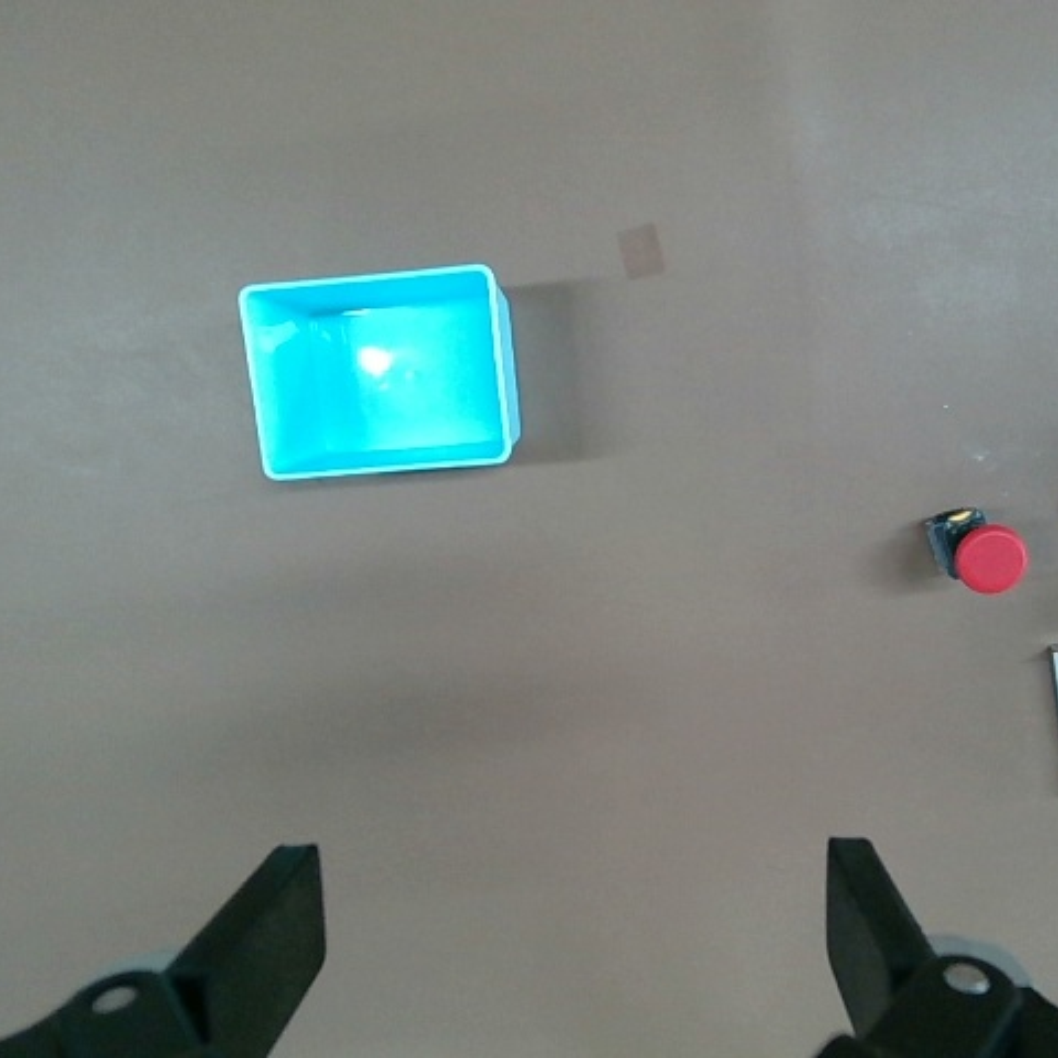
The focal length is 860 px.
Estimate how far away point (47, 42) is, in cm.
51.8
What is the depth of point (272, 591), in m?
0.569
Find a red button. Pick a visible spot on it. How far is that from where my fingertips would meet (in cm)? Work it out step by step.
Where the fingertips would meet: pixel (579, 861), depth ≈ 16.4 cm
Red button: pixel (990, 560), depth ≈ 47.0 cm
Forward = object depth - fingertip depth = 47.0 - 16.4 = 30.6 cm
Right of the fingertips ≈ 20.8 cm
Down from the fingertips ≈ -5.0 cm
Straight-line distance = √(forward² + right² + down²) = √(30.6² + 20.8² + (-5.0)²) = 37.3 cm
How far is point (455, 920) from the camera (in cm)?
60.3
